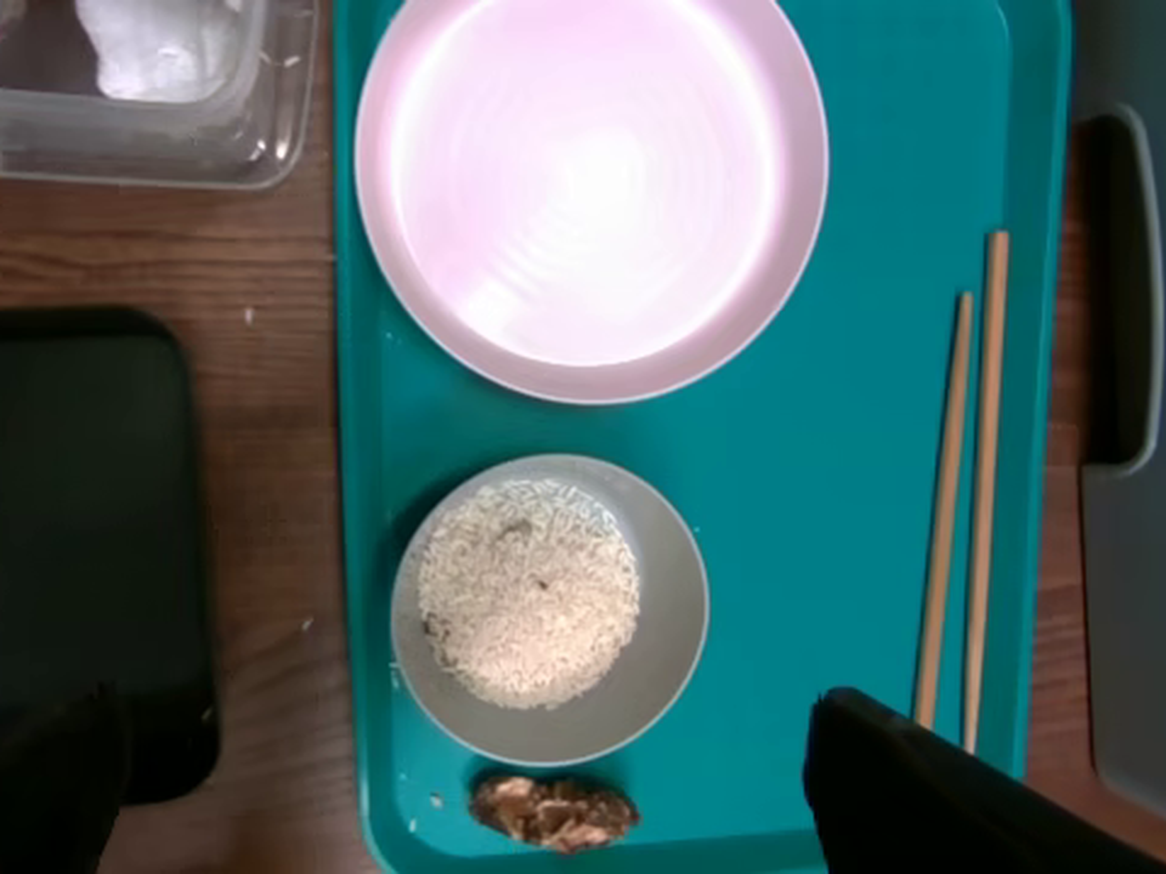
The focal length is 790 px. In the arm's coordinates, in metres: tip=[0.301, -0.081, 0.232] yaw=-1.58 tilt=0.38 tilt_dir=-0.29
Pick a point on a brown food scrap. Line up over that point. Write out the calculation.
Brown food scrap: at (569, 816)
Going straight down, the gripper lands at: (405, 471)
Gap right in the picture ≈ 0.068 m
Gap up in the picture ≈ -0.145 m
Picture right, in the arm's axes = (cos(yaw), sin(yaw)) = (cos(-1.58), sin(-1.58)) = (-0.009, -1.000)
Picture up, in the arm's axes = (-sin(yaw), cos(yaw)) = (1.000, -0.009)
Move = gap right × picture right + gap up × picture up = 0.068 × (-0.009, -1.000) + (-0.145) × (1.000, -0.009) = (-0.146, -0.067) m
New position = tip + move = (0.301, -0.081) + (-0.146, -0.067) = (0.155, -0.148) m
Distance to move = √((-0.146)² + (-0.067)²) = 0.161 m
Lined up before the move (within 0.02 m)? 0.161 ≥ 0.02, so no
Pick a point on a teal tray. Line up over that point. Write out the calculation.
Teal tray: at (785, 450)
Going straight down, the gripper lands at: (405, 471)
Gap right in the picture ≈ 0.166 m
Gap up in the picture ≈ 0.008 m
Picture right, in the arm's axes = (cos(yaw), sin(yaw)) = (cos(-1.58), sin(-1.58)) = (-0.009, -1.000)
Picture up, in the arm's axes = (-sin(yaw), cos(yaw)) = (1.000, -0.009)
Move = gap right × picture right + gap up × picture up = 0.166 × (-0.009, -1.000) + 0.008 × (1.000, -0.009) = (0.007, -0.166) m
New position = tip + move = (0.301, -0.081) + (0.007, -0.166) = (0.308, -0.247) m
Distance to move = √(0.007² + (-0.166)²) = 0.166 m
Lined up before the move (within 0.02 m)? 0.166 ≥ 0.02, so no
